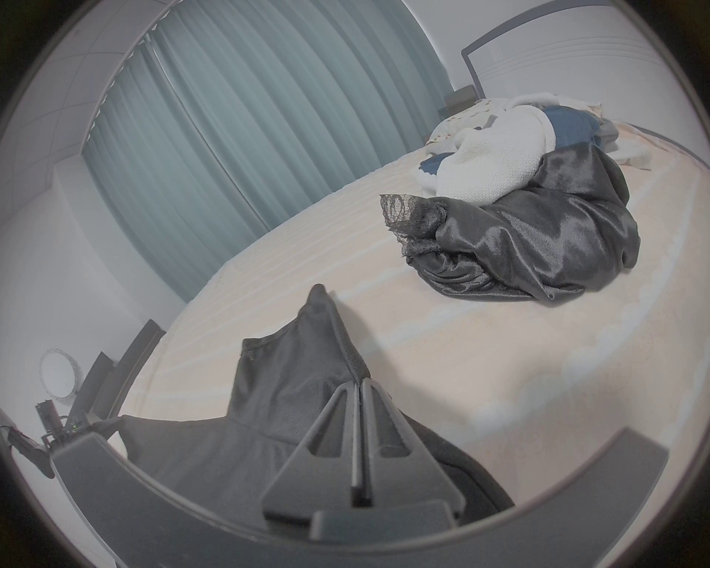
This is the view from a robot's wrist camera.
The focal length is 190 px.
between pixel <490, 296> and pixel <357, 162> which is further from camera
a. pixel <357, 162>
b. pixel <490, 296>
a
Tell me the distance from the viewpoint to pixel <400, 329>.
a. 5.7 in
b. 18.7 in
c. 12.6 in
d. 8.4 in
a
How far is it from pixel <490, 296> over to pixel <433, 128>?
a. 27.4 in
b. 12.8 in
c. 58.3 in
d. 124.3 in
c
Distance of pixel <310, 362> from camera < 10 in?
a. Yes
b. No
a
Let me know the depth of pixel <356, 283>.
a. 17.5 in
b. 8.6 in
b
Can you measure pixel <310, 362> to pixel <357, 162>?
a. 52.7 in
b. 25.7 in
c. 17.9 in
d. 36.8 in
a
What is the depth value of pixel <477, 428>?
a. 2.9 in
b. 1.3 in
a
